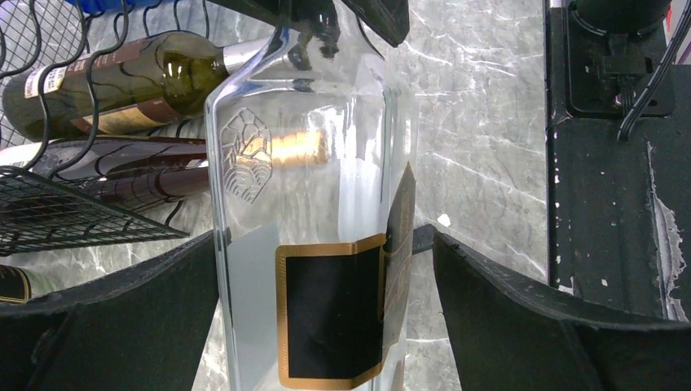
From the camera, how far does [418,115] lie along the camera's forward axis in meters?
0.309

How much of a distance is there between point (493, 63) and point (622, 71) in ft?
0.318

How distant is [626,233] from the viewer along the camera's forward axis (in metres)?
0.241

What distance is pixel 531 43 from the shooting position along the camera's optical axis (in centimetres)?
31.3

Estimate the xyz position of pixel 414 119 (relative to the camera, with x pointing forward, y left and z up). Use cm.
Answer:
(30.7, -6.1, 6.8)

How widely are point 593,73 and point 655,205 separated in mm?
114

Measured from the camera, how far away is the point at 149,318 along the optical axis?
0.291ft

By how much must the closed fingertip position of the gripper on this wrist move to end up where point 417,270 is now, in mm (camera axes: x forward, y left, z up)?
(111, -60, -37)

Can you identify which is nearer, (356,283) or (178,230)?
(356,283)

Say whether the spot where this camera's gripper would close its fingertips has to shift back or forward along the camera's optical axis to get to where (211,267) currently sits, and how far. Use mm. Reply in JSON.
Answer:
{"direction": "back", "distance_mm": 22}

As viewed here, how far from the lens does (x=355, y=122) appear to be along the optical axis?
0.310 ft

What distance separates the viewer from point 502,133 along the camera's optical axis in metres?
0.287

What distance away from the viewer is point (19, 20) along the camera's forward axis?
0.490m

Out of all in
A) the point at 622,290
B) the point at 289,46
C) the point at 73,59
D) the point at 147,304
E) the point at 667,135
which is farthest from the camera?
the point at 73,59

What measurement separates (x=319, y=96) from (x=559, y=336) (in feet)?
0.250

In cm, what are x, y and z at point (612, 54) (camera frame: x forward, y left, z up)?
(28.1, -21.7, 11.6)

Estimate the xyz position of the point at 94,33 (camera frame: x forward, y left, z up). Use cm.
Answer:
(44.6, 32.1, 21.1)

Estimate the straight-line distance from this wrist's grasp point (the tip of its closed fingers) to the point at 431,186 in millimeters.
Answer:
156

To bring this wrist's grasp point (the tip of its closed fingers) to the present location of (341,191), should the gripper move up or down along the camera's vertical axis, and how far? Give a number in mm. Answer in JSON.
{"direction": "up", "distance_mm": 19}

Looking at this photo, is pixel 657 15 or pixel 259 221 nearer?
pixel 259 221

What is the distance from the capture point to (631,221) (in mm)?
243

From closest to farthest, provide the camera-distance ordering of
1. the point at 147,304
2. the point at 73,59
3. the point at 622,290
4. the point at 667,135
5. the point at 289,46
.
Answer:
the point at 147,304 < the point at 289,46 < the point at 622,290 < the point at 667,135 < the point at 73,59

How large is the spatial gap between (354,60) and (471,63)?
25.6 centimetres

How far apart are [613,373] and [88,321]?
0.304ft

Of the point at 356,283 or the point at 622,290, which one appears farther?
the point at 622,290

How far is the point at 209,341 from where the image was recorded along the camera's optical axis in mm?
272

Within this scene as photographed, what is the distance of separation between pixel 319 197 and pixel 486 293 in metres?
0.052
